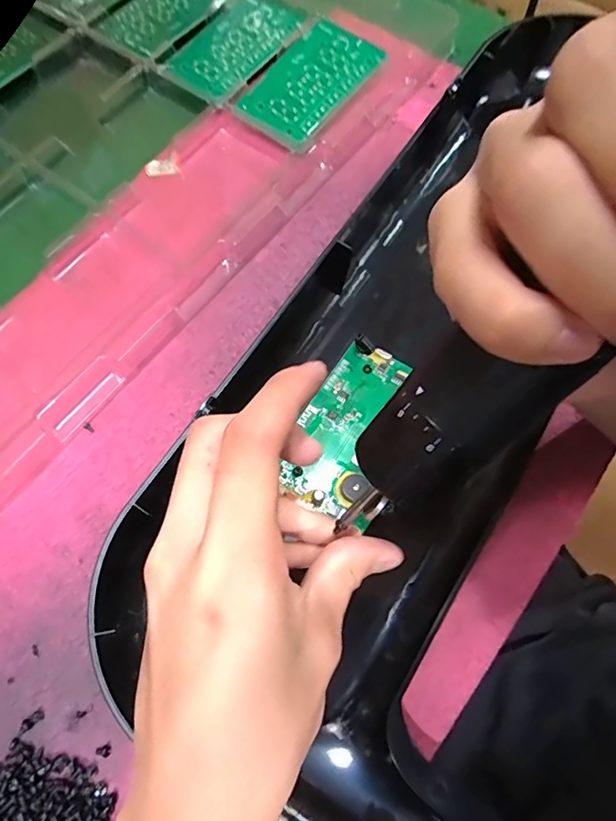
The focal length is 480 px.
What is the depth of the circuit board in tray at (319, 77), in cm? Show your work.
Edges: (354, 34), (263, 131)
Actual size ≈ 9.6 cm
Size in the image = √((354 − 263)² + (131 − 34)²) = 133 px
Depth = focal length × actual size / size in the image = 480 × 9.6 / 133 = 34.6 cm
